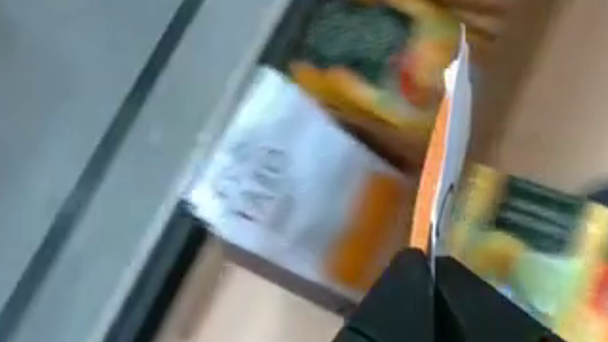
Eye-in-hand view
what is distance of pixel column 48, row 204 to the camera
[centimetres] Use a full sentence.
From the viewpoint of this photo, pixel column 48, row 204 is 170.3 centimetres away.
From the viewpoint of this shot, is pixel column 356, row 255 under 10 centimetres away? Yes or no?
No.
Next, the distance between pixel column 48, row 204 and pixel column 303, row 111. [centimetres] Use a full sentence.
The segment joining pixel column 48, row 204 and pixel column 303, row 111 has a length of 157.9 centimetres.
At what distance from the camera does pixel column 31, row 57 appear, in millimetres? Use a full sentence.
Looking through the camera, pixel column 31, row 57 is about 2018 millimetres away.
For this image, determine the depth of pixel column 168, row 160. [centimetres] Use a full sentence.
The distance between the lens and pixel column 168, row 160 is 157.0 centimetres.
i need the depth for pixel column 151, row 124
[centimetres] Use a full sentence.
Pixel column 151, row 124 has a depth from the camera of 165.6 centimetres.
